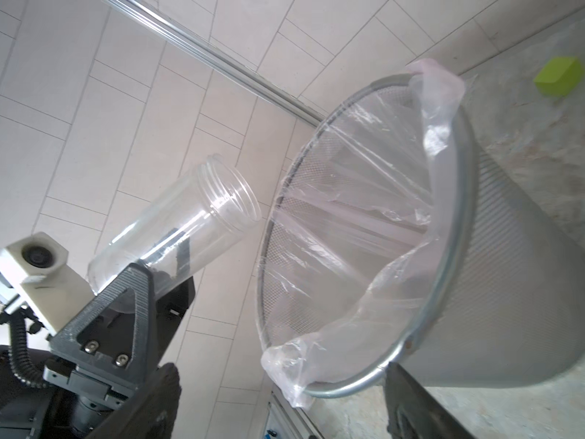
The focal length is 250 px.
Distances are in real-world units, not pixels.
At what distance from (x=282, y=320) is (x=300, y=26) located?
1.697ft

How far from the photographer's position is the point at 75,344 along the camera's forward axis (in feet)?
0.541

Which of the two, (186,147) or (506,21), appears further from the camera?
(186,147)

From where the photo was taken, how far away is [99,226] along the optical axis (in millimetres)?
558

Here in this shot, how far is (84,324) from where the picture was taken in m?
0.166

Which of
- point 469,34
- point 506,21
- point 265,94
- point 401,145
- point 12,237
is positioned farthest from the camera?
point 265,94

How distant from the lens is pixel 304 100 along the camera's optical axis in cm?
73.2

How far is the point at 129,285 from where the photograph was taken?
169 millimetres

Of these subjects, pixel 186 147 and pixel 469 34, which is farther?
pixel 186 147

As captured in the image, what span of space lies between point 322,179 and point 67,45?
0.662m

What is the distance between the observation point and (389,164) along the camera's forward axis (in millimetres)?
283

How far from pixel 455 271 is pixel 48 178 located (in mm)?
750

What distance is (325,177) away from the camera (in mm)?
336

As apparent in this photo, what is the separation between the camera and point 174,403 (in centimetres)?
8.2

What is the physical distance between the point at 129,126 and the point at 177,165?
0.136m

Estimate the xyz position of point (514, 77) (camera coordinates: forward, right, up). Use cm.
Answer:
(41.9, 34.6, 20.5)

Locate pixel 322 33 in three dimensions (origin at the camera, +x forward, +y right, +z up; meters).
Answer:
(0.511, 0.057, 0.341)

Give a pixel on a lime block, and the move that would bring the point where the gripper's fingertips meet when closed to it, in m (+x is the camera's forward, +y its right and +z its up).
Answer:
(559, 75), offset (0.251, 0.341, 0.223)

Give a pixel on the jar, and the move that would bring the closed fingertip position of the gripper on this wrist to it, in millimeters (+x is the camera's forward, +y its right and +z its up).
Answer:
(195,216), offset (87, -67, 57)
